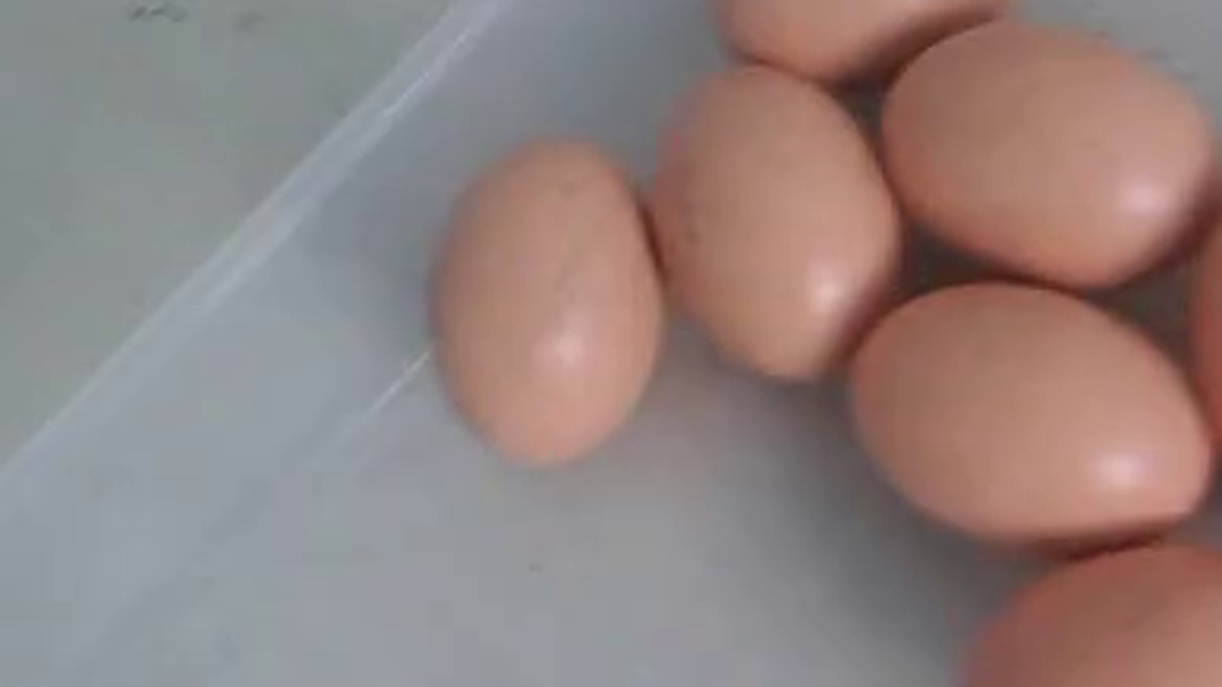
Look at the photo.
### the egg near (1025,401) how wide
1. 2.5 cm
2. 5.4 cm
2

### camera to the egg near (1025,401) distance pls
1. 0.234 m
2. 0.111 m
1

